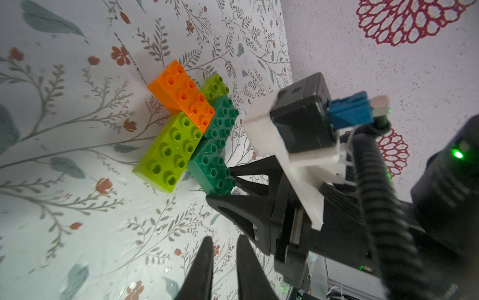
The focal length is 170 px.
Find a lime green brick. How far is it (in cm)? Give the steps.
Position in the image: (160, 167)
Opposite edges: (150, 184), (192, 122)
Span in pixels = sqrt((192 - 150)**2 + (184 - 122)**2) = 75 px
True span ~ 6.4 cm
Depth = focal length * true span / span in pixels = 170 * 6.4 / 75 = 14.5 cm
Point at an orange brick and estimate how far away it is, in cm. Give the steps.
Position in the image: (175, 90)
Opposite edges: (171, 113), (197, 88)
Span in pixels = sqrt((197 - 171)**2 + (113 - 88)**2) = 36 px
True span ~ 3.6 cm
Depth = focal length * true span / span in pixels = 170 * 3.6 / 36 = 17.0 cm
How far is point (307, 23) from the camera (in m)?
0.520
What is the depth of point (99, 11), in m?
0.144
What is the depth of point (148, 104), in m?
0.170
